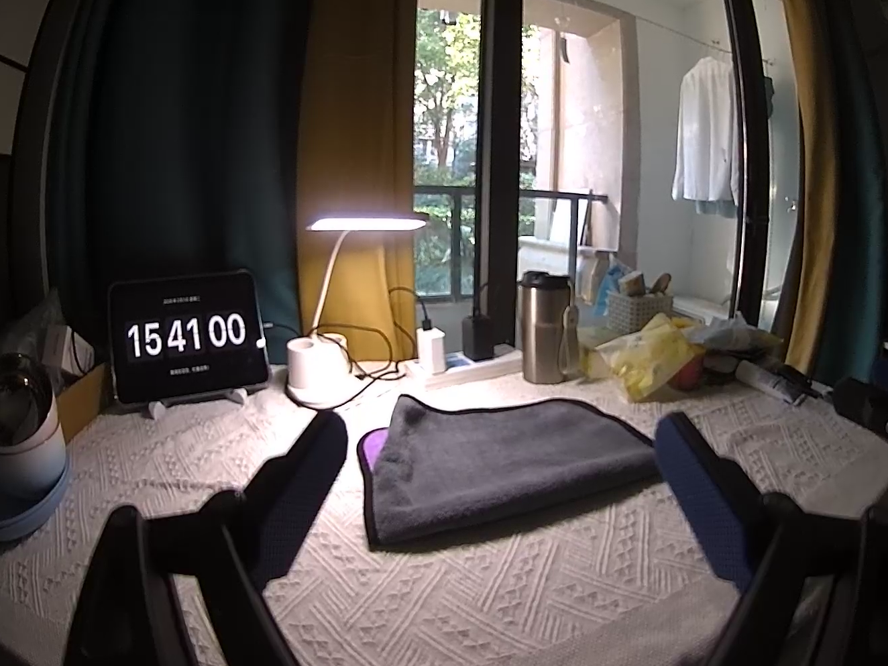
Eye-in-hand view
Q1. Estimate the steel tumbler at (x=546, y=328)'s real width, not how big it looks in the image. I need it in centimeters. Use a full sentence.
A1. The width of the steel tumbler at (x=546, y=328) is 8.1 centimeters.

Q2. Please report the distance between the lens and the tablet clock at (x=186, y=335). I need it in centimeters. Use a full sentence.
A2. From the lens, the tablet clock at (x=186, y=335) is about 46.3 centimeters away.

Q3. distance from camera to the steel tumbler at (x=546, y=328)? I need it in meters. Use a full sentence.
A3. The camera sees the steel tumbler at (x=546, y=328) at a depth of 0.596 meters.

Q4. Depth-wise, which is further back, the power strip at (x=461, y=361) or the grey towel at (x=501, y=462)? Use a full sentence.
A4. Checking the power strip at (x=461, y=361) against the grey towel at (x=501, y=462), the farther from the camera turns out to be the power strip.

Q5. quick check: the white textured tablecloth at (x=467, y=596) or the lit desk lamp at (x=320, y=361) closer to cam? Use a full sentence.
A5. Comparing the white textured tablecloth at (x=467, y=596) with the lit desk lamp at (x=320, y=361), the nearer to the camera is the white textured tablecloth.

